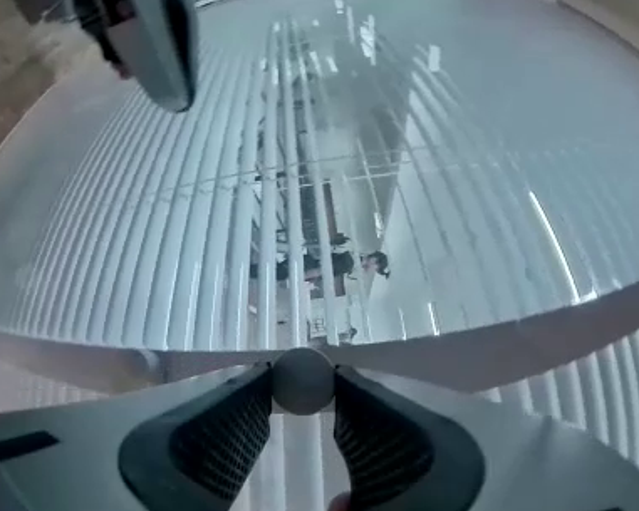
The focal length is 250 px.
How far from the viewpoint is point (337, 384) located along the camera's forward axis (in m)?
0.107

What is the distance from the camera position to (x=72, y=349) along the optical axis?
0.425 feet

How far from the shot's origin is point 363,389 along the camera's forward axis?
3.63 inches

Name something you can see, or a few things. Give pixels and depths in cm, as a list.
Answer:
- small round white knob [301, 379]: 11.0 cm

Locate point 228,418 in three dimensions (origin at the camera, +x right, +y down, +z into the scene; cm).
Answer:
(-3.0, 5.7, 7.7)

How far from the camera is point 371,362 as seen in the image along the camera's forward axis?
0.393 feet

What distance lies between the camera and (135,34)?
0.089m

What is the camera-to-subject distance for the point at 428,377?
114mm

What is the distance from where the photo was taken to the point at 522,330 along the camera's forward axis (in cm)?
11.8

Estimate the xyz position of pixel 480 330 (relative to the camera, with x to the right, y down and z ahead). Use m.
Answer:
(0.085, 0.040, 0.121)

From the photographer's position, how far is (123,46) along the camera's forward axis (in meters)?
0.092
